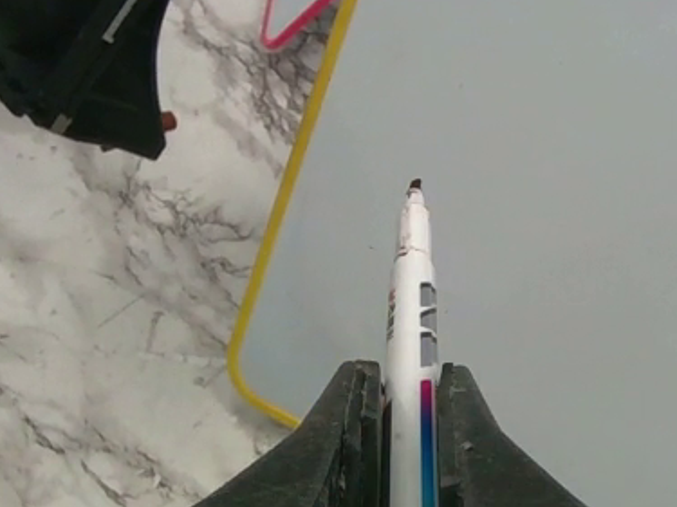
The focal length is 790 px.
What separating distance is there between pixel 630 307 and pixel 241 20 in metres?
0.404

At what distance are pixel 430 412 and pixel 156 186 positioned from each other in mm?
423

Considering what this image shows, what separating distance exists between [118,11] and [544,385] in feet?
0.803

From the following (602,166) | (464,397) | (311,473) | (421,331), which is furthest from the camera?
(602,166)

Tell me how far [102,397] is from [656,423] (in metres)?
0.284

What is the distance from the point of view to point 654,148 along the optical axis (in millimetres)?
299

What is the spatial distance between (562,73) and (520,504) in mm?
257

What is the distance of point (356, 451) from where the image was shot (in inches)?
4.06

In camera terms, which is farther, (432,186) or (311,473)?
(432,186)

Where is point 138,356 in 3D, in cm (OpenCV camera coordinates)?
(-10.9, 5.7, 44.8)

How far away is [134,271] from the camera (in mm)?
480

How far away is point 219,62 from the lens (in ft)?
1.915

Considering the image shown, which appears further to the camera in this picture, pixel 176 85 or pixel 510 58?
pixel 176 85

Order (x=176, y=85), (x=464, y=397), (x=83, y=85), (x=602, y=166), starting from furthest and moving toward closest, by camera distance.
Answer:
1. (x=176, y=85)
2. (x=83, y=85)
3. (x=602, y=166)
4. (x=464, y=397)

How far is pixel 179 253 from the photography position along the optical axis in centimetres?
48.7

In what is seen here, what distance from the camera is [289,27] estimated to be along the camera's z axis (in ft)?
1.729

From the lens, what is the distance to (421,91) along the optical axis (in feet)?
1.088

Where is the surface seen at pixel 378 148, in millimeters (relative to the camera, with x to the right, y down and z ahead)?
(18, -46, 345)

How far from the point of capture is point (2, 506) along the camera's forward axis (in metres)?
0.400

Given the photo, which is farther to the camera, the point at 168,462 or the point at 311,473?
the point at 168,462

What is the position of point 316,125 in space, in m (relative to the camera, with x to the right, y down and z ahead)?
(-0.008, -0.057, 0.354)

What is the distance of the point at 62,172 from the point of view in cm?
52.1

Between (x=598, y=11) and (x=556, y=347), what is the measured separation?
0.141 meters
